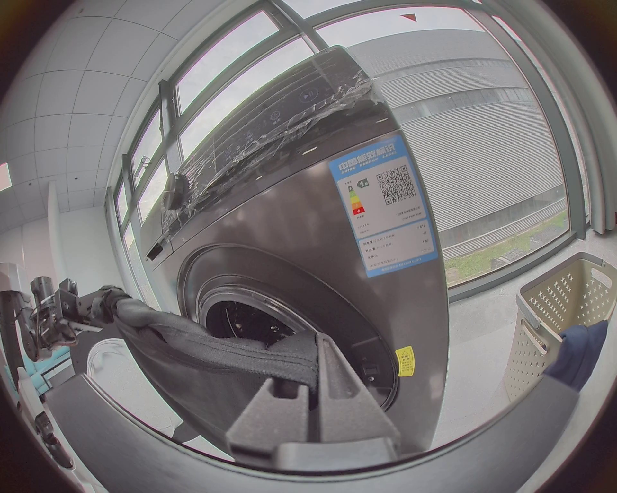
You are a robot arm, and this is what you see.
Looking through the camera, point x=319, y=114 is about 0.120 m away.
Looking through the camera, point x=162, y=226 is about 0.250 m away.
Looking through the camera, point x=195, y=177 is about 0.192 m away.
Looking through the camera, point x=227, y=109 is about 0.988 m away.
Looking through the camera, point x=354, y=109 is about 0.114 m away.
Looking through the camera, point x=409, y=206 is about 0.124 m away.
